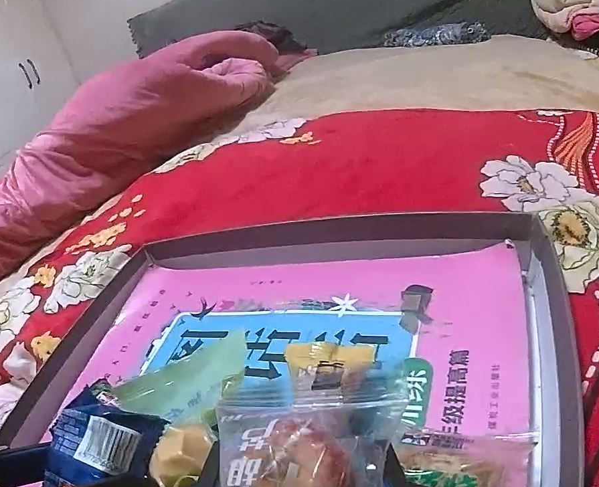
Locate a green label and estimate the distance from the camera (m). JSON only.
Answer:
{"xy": [455, 480], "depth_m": 0.101}

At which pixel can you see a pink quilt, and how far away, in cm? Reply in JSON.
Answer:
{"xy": [94, 145], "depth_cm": 70.1}

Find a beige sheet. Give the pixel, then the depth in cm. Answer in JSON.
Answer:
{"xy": [442, 78], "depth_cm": 77.3}

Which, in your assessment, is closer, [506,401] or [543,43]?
[506,401]

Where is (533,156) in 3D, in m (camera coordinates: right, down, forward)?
(0.224, -0.099, 0.353)

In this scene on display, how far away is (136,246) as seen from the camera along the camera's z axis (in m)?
0.391

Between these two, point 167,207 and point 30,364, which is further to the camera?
point 167,207

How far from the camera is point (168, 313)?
0.944 ft

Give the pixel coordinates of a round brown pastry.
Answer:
(308, 480)

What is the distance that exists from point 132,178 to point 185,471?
0.732 m

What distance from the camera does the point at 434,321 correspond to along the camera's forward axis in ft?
0.663

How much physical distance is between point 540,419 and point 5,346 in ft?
1.391

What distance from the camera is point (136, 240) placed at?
405 millimetres

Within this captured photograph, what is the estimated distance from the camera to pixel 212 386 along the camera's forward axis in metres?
0.169

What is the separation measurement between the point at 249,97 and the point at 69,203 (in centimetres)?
53.5

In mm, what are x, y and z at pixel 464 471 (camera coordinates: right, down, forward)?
(51, 66, 103)

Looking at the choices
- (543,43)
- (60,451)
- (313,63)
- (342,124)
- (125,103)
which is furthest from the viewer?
(313,63)

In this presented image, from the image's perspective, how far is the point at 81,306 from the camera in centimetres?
31.8

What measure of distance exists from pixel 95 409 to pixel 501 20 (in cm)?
196.7

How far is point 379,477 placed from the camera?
0.090 metres

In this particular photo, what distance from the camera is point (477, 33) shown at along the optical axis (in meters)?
1.363
